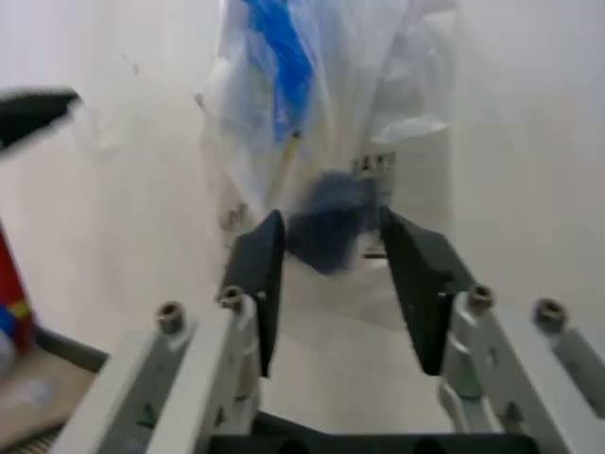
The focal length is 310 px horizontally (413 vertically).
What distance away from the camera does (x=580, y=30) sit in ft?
0.73

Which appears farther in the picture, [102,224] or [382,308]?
[102,224]

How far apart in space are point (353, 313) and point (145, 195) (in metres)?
0.33

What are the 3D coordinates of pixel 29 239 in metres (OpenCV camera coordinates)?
(-0.585, 0.017, 0.659)

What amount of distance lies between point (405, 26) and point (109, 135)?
430 millimetres

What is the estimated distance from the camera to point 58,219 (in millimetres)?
586

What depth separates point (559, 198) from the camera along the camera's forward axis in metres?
0.25

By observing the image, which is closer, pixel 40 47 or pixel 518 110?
pixel 518 110

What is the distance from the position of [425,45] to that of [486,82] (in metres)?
0.06

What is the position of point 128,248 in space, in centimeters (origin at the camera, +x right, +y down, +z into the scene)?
(-28.7, 2.4, 51.1)

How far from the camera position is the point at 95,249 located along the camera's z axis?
55.6 cm

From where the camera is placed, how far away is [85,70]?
448 millimetres

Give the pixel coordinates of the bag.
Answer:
[320,123]

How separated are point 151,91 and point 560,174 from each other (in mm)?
451

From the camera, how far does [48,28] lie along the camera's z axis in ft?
1.50

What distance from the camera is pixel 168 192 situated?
438mm

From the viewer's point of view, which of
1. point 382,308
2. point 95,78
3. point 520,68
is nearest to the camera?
point 520,68

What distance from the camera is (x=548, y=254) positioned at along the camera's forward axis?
265mm
